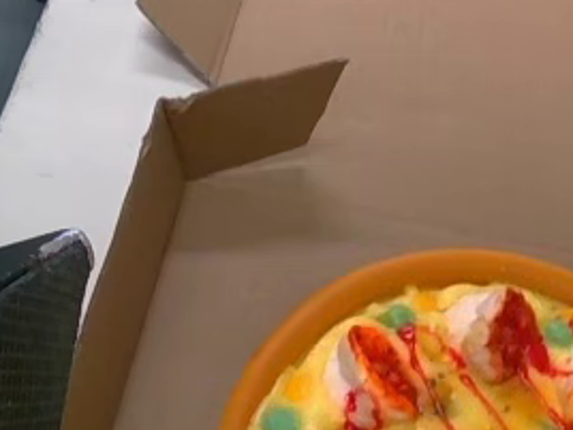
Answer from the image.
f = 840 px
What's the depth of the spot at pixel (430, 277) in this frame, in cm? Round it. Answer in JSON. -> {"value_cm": 28}
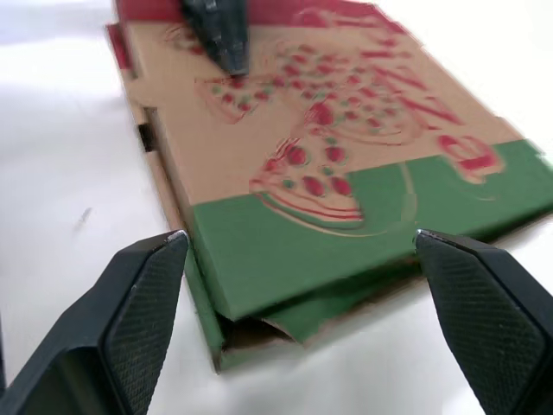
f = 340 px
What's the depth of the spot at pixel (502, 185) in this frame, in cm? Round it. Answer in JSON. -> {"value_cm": 17}
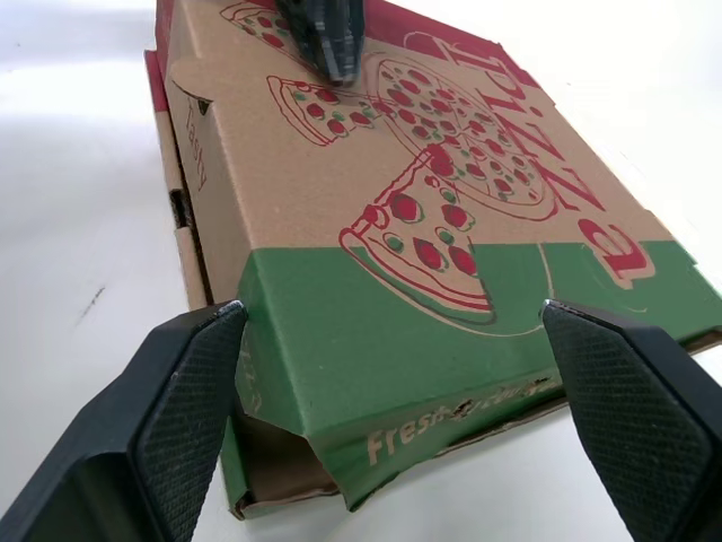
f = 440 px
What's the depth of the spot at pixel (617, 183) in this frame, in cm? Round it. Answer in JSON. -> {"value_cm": 22}
